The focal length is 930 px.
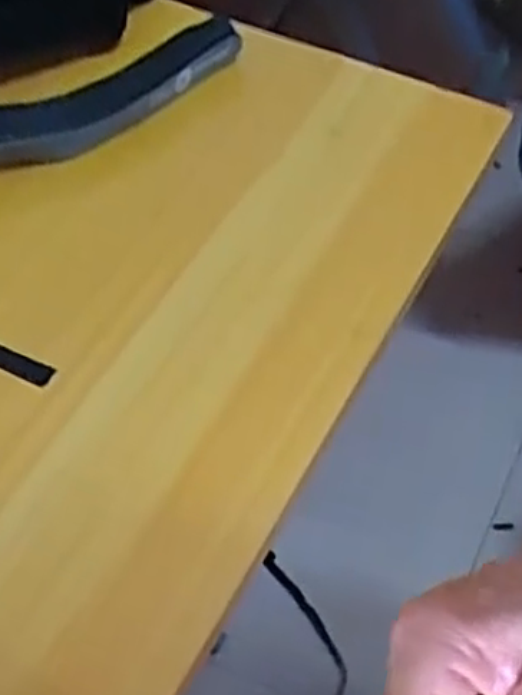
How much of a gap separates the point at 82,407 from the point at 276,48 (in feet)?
0.809

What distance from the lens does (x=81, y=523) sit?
35.1 centimetres

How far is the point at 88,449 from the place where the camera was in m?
0.372

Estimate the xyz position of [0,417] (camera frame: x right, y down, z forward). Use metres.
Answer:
(-0.105, 0.029, 0.379)

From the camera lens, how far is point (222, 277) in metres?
0.429

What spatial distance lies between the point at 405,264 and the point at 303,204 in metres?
0.069

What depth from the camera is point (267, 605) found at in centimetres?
80.6

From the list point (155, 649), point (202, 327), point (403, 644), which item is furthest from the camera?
point (202, 327)

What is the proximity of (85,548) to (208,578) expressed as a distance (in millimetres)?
48

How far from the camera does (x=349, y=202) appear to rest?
46.0 cm

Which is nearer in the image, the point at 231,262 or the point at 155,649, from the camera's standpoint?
the point at 155,649

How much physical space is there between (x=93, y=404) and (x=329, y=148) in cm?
18.7

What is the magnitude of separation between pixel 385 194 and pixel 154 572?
8.78 inches

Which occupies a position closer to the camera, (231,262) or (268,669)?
(231,262)

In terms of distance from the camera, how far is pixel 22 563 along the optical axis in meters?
0.340

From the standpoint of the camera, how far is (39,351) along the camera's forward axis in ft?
1.299

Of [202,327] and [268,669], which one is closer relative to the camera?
[202,327]

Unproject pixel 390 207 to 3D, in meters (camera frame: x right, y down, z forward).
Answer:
(0.062, -0.066, 0.452)

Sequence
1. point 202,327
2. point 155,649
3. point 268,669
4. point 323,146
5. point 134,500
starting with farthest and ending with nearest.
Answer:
point 268,669, point 323,146, point 202,327, point 134,500, point 155,649

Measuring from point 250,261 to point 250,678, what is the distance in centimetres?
47.0

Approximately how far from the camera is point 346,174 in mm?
471

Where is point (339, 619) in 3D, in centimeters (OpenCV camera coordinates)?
(7.2, 25.3, 84.4)

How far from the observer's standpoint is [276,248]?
1.452ft
